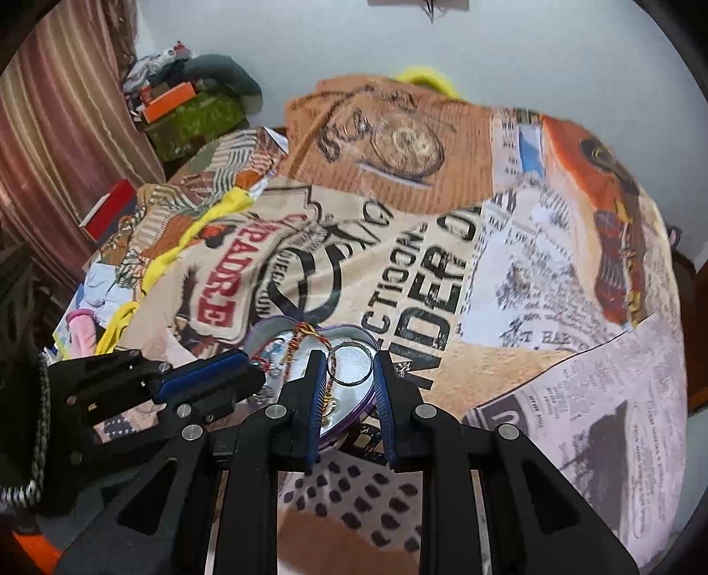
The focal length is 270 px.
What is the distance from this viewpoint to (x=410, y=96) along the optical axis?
1.371 ft

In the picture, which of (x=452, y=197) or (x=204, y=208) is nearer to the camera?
(x=452, y=197)

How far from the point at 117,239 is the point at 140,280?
0.262 metres

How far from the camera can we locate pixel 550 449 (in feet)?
0.353

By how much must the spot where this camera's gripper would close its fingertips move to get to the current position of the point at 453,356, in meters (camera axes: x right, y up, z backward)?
(0.078, -0.011, -0.058)

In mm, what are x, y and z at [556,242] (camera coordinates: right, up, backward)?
(233, 56, -233)

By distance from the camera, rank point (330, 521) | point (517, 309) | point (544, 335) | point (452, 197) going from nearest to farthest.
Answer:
point (330, 521) → point (544, 335) → point (517, 309) → point (452, 197)

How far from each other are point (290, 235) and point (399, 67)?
1114 mm

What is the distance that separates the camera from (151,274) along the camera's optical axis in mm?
350

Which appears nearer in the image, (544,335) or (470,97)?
(544,335)

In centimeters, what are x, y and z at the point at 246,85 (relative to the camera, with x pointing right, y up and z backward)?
(-52.6, 110.6, -107.5)

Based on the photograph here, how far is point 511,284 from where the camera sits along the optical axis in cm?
20.5

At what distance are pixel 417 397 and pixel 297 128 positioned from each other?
48.8 centimetres

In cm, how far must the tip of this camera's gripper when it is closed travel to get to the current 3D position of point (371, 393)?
4.3

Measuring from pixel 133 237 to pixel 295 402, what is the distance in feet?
2.667

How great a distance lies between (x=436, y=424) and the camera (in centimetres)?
6.9

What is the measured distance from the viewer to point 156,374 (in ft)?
0.381

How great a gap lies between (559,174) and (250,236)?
1.674ft

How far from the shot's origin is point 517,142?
41.1 cm

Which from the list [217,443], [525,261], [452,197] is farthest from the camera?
[452,197]

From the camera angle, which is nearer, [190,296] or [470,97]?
[190,296]

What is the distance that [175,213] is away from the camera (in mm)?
642

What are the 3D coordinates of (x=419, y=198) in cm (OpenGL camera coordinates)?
(10.9, 13.9, -37.8)

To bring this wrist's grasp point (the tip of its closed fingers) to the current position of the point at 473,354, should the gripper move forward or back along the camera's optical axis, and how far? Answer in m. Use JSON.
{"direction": "forward", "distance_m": 0.052}

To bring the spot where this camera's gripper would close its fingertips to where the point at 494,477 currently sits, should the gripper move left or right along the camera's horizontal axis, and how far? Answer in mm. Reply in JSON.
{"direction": "right", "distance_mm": 40}

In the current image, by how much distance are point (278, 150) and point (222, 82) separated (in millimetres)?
819

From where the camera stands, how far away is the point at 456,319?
201 mm
